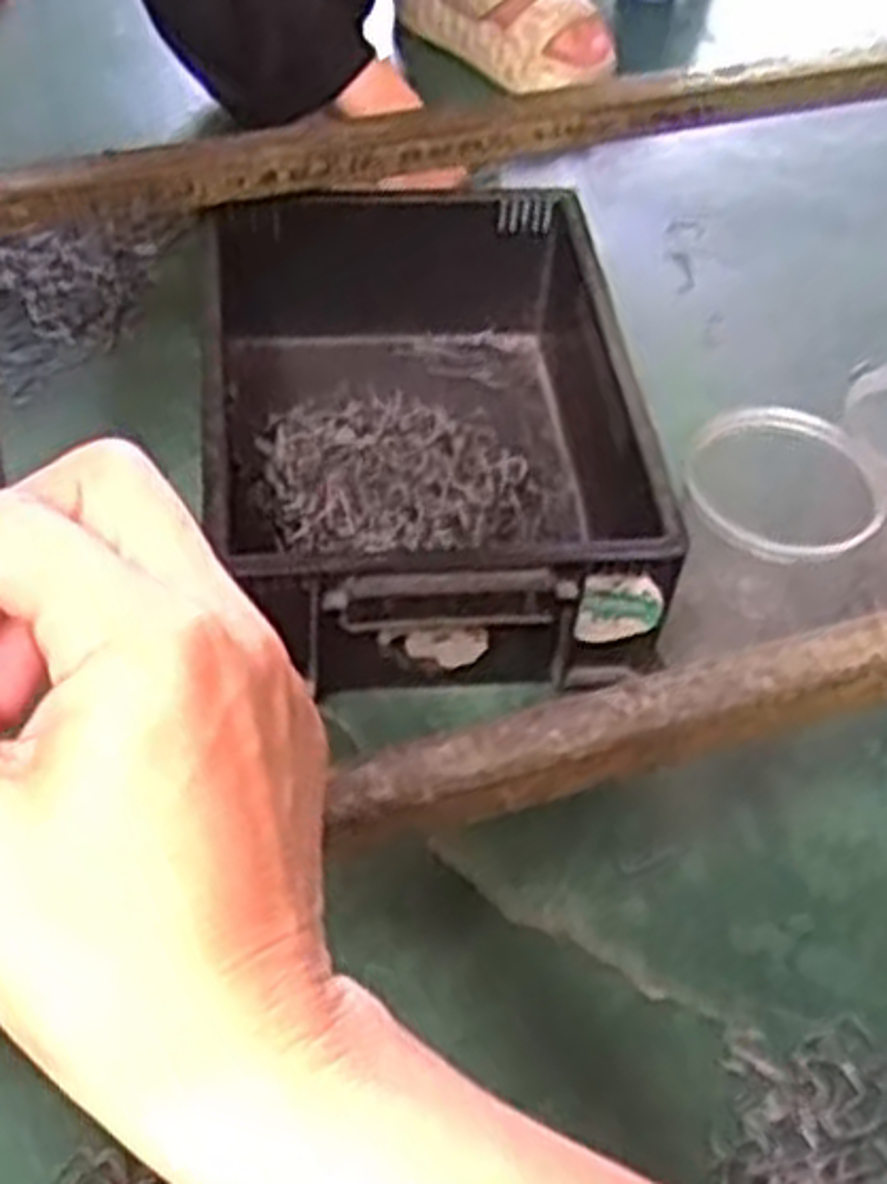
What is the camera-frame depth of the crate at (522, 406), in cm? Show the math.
Opposite edges: (445, 194), (445, 685)
Real size parallel to the image plane ≈ 29.6 cm
Apparent size = 685 - 194 = 491 px
Focal length ≈ 1470 px
Depth = focal length · real size / apparent size = 1470 · 29.6 / 491 = 88.6 cm
